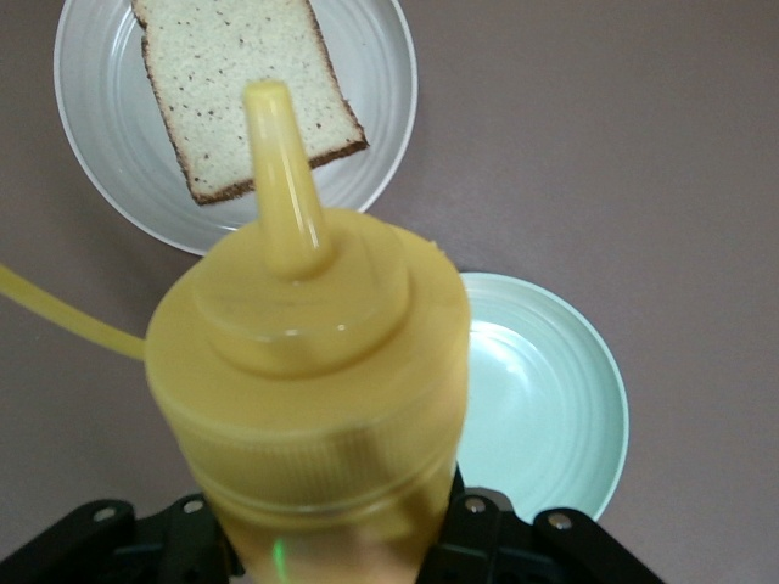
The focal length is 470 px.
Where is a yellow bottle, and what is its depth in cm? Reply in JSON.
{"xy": [307, 352], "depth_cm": 6.9}
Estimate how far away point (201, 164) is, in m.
0.275
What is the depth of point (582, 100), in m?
0.304
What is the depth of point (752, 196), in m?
0.315
